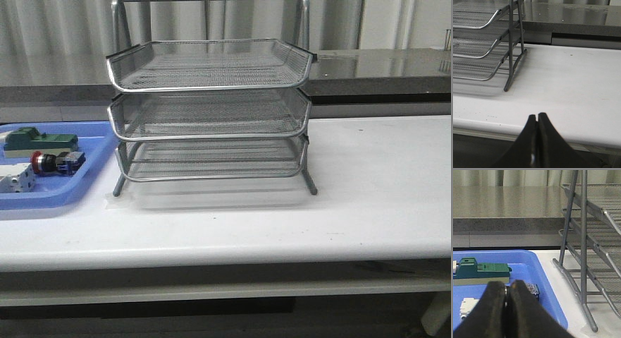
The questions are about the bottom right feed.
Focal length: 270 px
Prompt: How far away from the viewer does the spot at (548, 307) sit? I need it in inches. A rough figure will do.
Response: Maybe 18 in.

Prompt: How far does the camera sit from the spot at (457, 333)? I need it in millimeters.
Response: Approximately 77 mm.

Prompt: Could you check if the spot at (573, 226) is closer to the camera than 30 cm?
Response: no

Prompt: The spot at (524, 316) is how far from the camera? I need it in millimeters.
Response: 88 mm, roughly.

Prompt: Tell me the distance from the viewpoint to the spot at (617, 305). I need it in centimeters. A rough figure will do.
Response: Maybe 51 cm.

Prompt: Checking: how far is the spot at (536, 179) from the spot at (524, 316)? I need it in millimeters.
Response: 1246 mm

